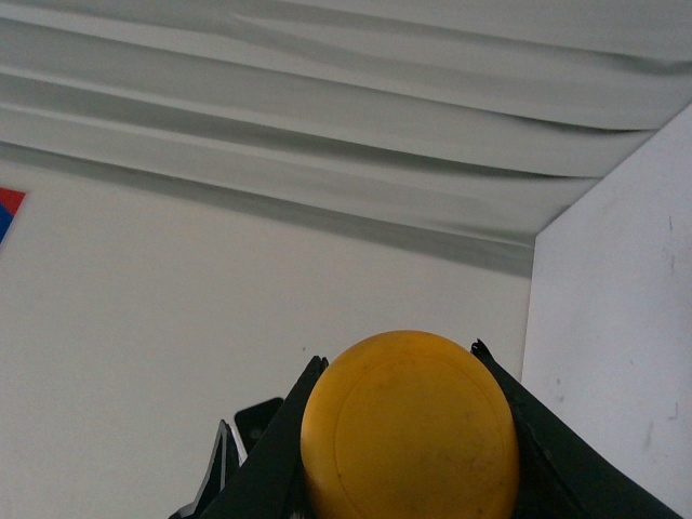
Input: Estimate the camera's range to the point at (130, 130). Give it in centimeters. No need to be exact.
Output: approx. 72 centimeters
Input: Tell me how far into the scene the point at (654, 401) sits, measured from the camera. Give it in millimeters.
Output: approx. 461 millimeters
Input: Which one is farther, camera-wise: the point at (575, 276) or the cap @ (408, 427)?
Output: the point at (575, 276)
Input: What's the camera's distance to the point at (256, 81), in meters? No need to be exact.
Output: approx. 0.55 meters
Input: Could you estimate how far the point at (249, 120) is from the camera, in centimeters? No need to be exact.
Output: approx. 62 centimeters
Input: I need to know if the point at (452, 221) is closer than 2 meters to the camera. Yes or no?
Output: yes
